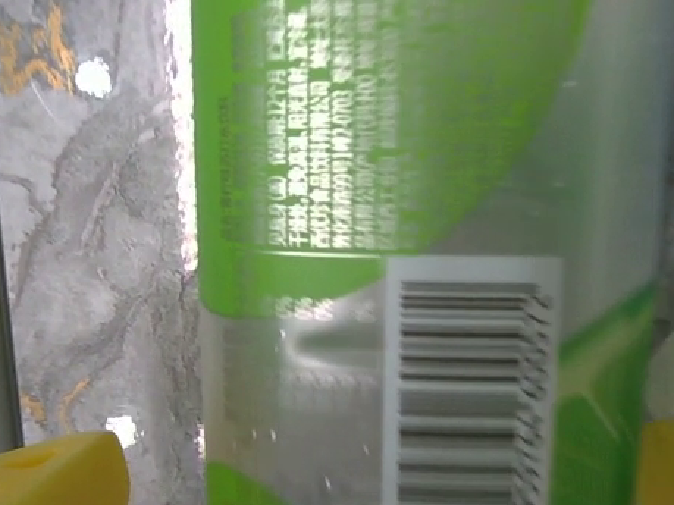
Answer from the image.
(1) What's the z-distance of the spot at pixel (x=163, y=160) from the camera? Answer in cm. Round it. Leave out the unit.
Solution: 11
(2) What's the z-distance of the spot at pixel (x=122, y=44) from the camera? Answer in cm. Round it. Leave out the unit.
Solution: 11
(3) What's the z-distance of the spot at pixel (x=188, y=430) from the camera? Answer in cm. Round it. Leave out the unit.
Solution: 12
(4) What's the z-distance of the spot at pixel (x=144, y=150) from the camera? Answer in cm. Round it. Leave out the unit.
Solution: 11
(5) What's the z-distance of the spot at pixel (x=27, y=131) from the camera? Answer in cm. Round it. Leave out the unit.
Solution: 12
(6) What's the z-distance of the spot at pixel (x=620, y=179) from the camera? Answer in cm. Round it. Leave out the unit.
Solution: 5
